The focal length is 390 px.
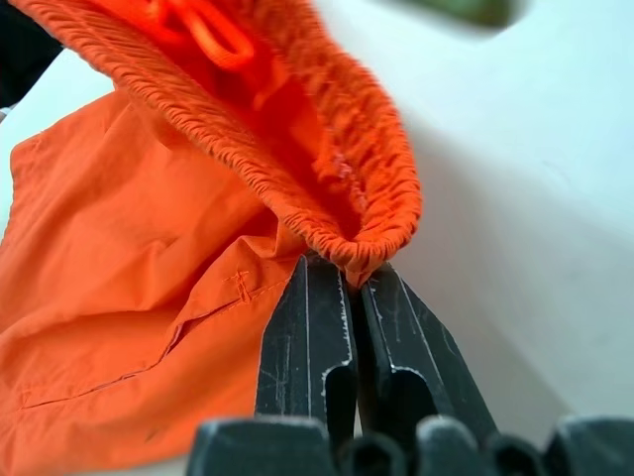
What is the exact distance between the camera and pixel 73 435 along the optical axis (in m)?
0.16

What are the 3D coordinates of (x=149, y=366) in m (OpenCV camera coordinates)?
(-0.063, 0.051, 0.151)

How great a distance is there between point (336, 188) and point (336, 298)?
3.9 cm

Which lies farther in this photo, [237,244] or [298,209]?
[237,244]

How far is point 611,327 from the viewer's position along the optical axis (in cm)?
10.1

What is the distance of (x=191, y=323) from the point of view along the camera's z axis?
146mm

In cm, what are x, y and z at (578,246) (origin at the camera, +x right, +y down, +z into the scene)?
(7.7, 0.3, 11.2)

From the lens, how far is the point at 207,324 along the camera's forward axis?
0.14 meters

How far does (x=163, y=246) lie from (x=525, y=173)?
0.472 feet

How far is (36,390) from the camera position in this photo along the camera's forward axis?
0.586 feet

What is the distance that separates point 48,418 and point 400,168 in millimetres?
181

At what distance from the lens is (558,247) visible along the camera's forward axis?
114 mm

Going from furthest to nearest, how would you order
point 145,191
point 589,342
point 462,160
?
1. point 145,191
2. point 462,160
3. point 589,342

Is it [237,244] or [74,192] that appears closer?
[237,244]

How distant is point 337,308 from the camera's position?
0.07 m

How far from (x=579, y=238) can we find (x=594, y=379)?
0.04 m

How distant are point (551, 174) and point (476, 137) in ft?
0.09

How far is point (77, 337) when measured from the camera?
18.1 cm

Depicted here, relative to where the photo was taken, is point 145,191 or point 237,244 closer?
point 237,244

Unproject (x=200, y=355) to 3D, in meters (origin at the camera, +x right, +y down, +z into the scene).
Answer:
(-0.039, 0.042, 0.138)

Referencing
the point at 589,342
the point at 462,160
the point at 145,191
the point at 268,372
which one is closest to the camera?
the point at 268,372

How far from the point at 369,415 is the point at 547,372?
65 mm

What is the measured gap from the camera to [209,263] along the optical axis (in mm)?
154
